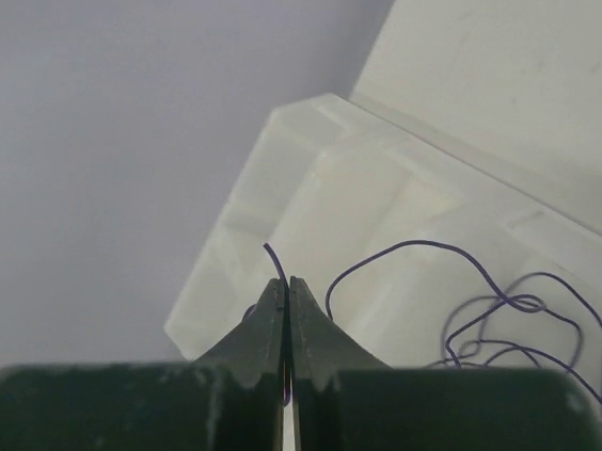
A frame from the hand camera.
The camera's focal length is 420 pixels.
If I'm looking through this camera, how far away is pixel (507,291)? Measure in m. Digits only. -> 0.25
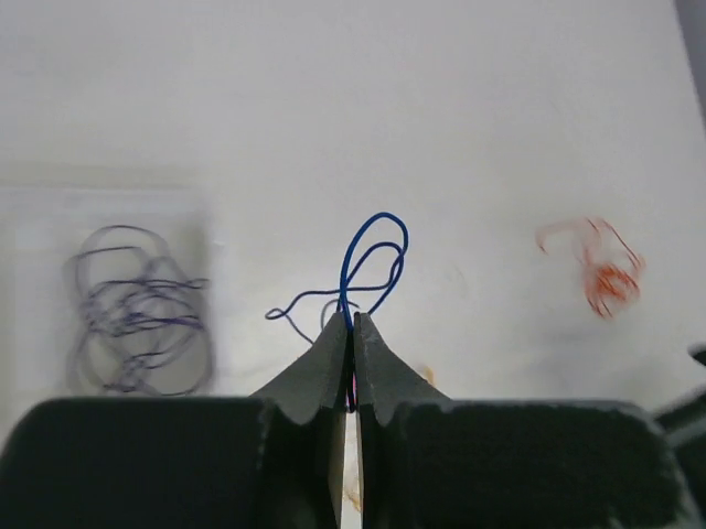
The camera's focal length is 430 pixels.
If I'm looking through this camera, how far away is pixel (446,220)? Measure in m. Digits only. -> 0.47
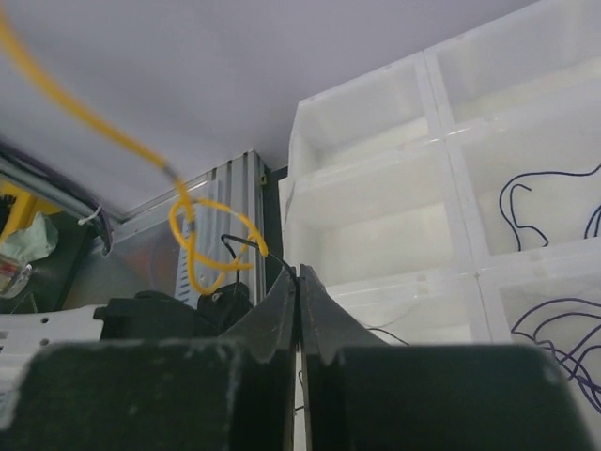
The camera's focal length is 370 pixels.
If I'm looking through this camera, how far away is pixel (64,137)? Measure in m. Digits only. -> 0.50
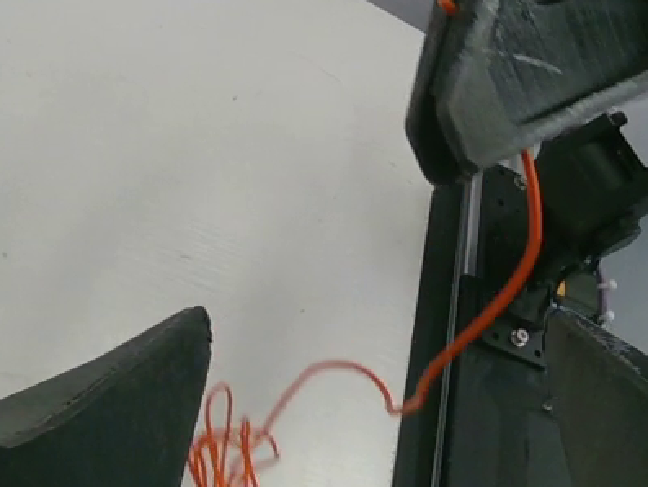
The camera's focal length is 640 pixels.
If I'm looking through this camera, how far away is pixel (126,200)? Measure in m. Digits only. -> 0.43
